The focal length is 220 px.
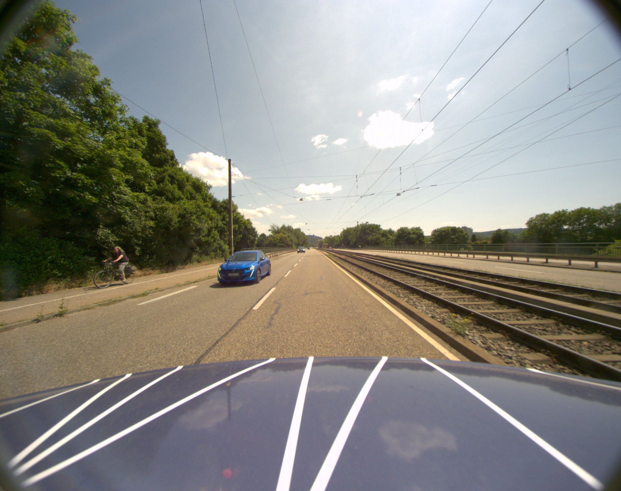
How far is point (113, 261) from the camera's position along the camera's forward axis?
9.26m

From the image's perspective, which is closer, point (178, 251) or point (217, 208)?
point (178, 251)

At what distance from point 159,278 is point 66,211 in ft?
17.3

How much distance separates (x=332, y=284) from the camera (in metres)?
9.16

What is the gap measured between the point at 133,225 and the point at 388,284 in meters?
12.4

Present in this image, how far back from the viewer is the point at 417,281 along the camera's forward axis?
933cm

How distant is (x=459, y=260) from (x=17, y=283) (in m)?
28.9

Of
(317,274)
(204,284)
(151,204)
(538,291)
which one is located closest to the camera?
(538,291)

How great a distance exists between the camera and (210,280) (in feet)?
38.0

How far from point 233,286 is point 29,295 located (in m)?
6.71

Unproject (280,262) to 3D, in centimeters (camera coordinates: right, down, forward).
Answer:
(-339, 155, 2361)

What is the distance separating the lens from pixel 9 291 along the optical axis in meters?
7.25

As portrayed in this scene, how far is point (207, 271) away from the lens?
15.5 meters

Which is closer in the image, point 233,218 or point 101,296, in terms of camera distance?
point 101,296

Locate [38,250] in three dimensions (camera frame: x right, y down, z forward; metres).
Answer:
(-9.95, 0.08, 7.93)

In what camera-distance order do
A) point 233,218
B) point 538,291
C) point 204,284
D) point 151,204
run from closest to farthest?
point 538,291 → point 204,284 → point 151,204 → point 233,218

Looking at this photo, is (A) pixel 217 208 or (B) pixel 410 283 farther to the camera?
(A) pixel 217 208

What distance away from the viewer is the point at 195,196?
63.5ft

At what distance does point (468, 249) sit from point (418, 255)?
595cm

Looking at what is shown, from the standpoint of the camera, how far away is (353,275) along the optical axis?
11.0 meters

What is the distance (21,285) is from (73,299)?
184 cm

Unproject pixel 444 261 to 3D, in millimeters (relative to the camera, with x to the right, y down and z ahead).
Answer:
(12662, 1264, 20750)

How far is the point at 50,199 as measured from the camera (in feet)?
25.1
